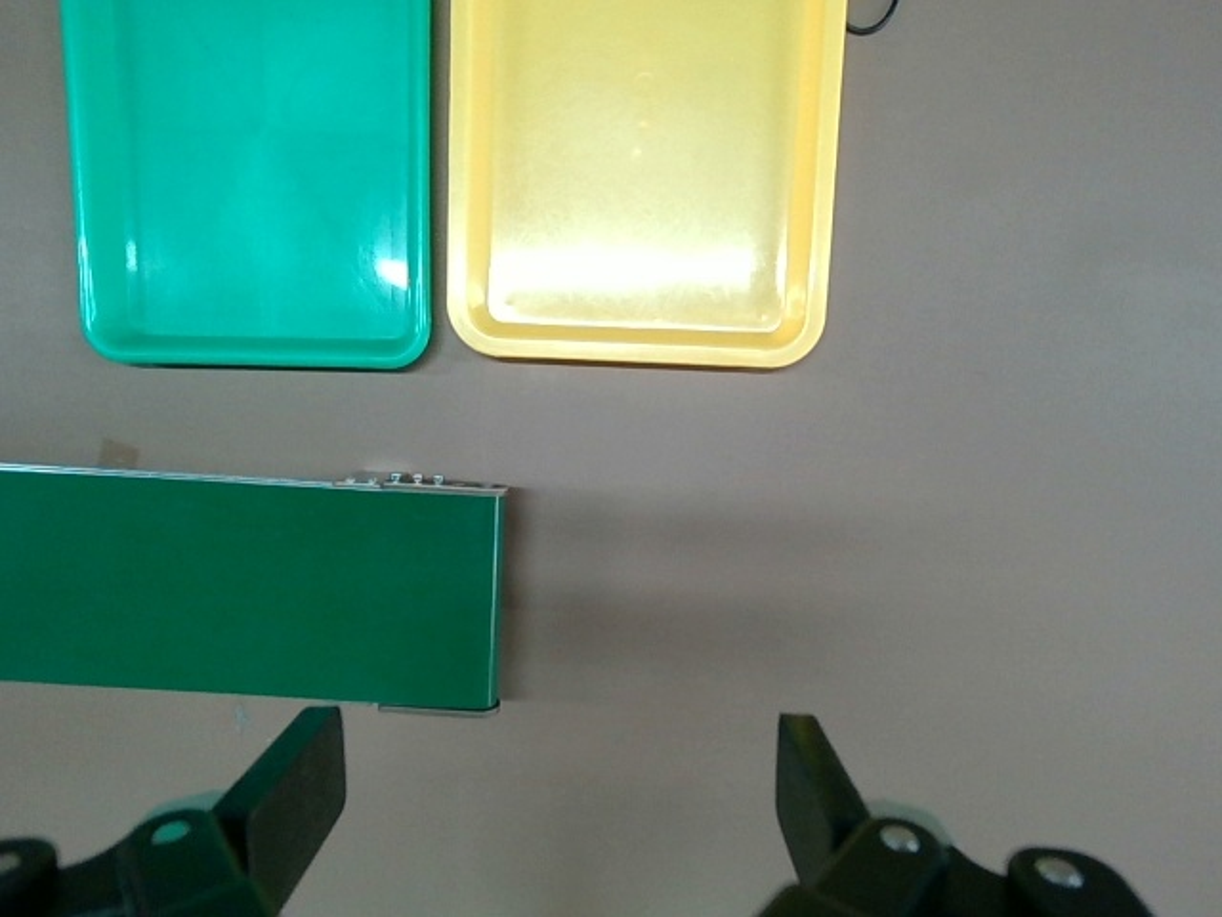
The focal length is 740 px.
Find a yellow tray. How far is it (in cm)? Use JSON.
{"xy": [642, 144], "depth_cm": 52.5}
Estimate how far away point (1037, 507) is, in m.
0.550
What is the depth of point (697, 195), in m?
0.529
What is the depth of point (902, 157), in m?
0.523
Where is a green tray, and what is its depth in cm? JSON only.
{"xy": [249, 132], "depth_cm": 53.1}
